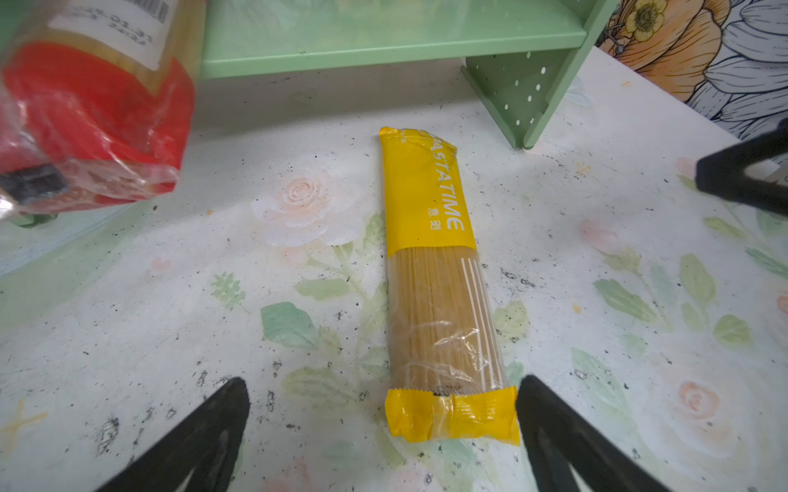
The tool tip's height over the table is 4.7 inches.
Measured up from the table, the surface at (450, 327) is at 1.5 inches.
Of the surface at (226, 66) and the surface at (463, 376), the surface at (463, 376) is lower.
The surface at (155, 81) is 5.8 inches above the table.
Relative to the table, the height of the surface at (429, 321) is 1.4 inches.
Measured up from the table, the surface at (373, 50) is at 4.9 inches.
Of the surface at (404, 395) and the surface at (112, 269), the surface at (112, 269) is lower.
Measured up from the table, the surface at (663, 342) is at 0.0 inches.
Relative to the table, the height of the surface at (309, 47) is 5.0 inches.
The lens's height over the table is 8.9 inches.
